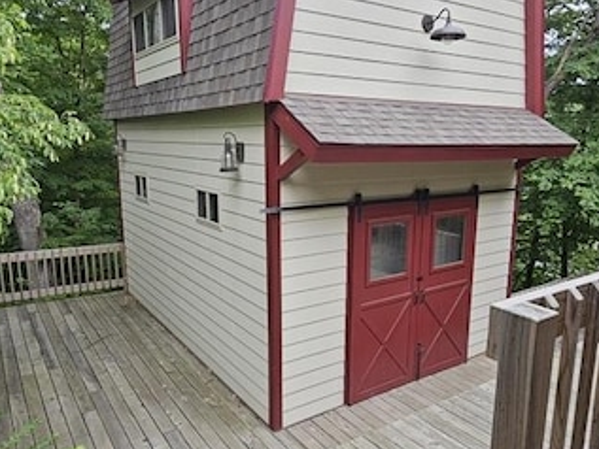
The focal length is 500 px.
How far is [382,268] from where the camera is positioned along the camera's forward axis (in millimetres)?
4636

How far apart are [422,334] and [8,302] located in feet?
20.3

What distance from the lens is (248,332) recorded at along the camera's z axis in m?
4.46

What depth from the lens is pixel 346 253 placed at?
438 centimetres

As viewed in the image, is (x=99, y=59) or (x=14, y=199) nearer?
(x=14, y=199)

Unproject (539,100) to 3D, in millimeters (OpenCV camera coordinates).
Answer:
(2671, -1362, 5451)

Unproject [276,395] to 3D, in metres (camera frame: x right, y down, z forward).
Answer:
(-0.17, 1.43, 4.15)

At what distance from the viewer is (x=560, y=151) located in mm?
4788

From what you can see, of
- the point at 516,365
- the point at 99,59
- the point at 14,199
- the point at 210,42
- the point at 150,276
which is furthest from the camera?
the point at 99,59

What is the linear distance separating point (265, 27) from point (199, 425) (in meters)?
3.32

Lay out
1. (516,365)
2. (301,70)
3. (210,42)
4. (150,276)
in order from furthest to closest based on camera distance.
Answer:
(150,276), (210,42), (301,70), (516,365)

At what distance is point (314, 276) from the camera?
166 inches

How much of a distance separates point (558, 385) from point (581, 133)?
6750mm

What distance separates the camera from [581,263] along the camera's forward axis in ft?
28.5

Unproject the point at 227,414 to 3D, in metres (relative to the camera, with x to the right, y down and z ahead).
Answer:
(-0.63, 1.70, 4.46)

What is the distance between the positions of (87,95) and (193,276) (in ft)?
24.1

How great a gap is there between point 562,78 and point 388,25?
15.0 ft

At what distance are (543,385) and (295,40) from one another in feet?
10.5

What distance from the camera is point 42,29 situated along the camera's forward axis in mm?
10967

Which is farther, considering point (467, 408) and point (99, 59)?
point (99, 59)

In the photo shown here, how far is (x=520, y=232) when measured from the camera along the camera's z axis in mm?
8685

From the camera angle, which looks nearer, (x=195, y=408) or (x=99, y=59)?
(x=195, y=408)

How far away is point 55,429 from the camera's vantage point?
436 centimetres
